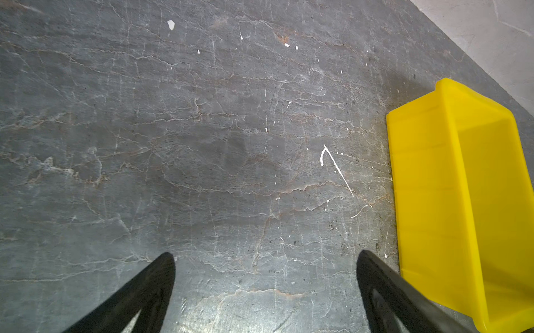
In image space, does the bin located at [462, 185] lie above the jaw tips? Yes.
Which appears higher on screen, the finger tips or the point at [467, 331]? The finger tips.
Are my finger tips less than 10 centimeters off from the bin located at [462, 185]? No.
